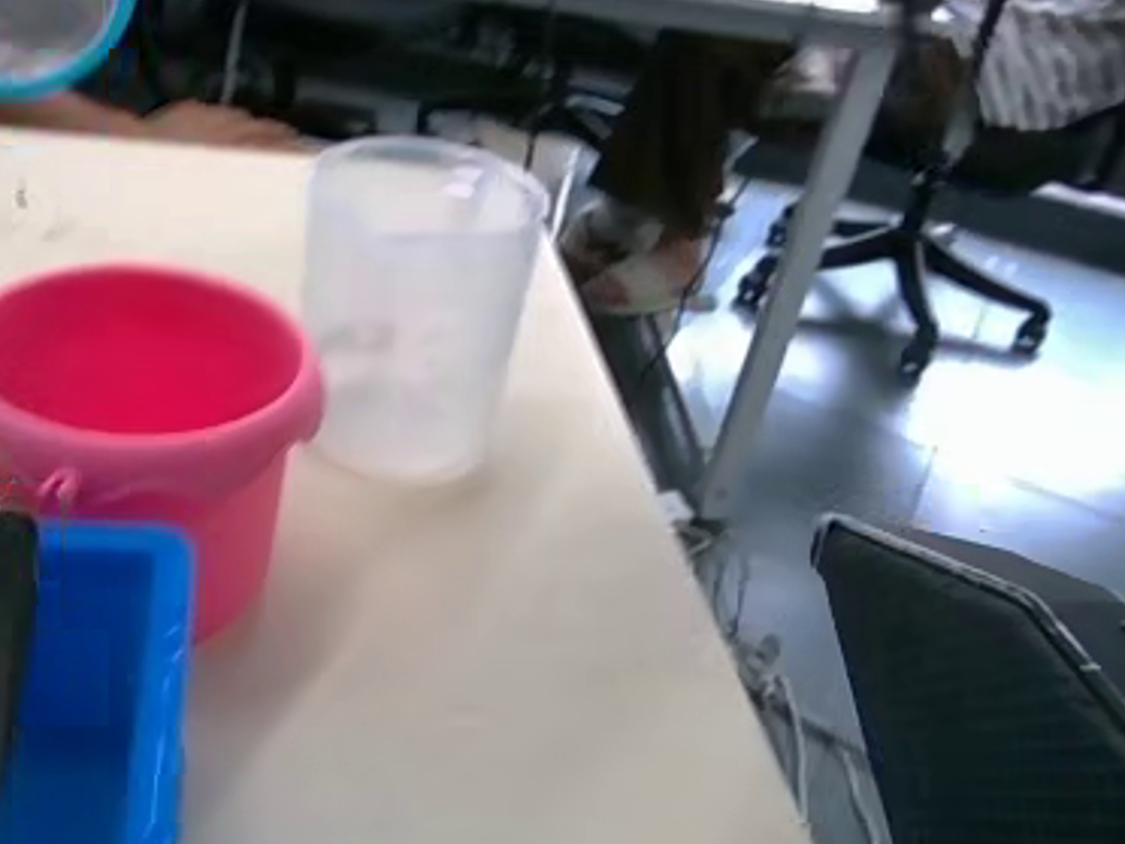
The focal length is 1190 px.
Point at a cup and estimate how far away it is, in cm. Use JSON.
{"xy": [388, 325], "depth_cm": 43.0}
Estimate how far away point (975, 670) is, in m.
0.079
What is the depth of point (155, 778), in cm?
23.6
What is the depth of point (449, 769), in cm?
34.5
